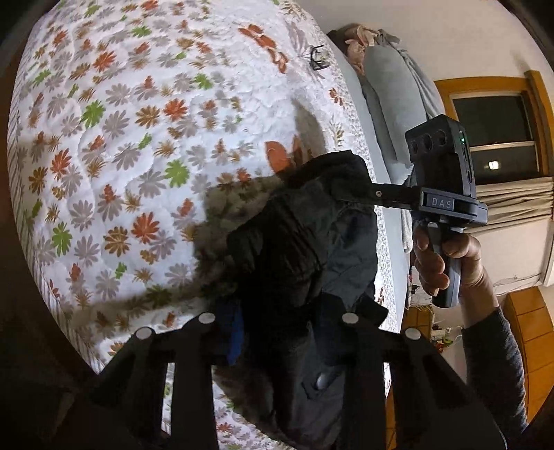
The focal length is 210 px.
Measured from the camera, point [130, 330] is 7.9 cm away.
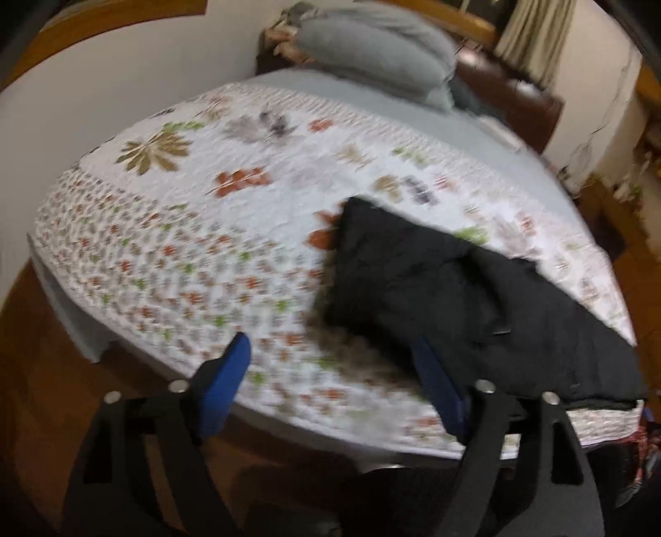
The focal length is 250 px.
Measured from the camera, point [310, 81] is 79.2 cm away.
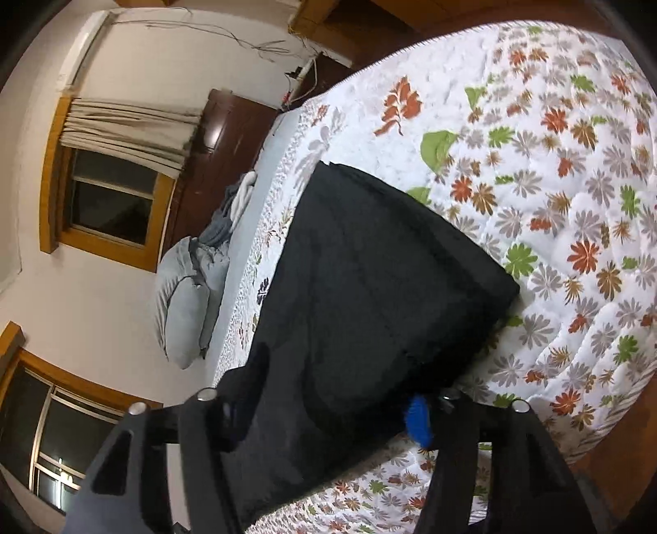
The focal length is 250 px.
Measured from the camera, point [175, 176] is 158.9 cm away.
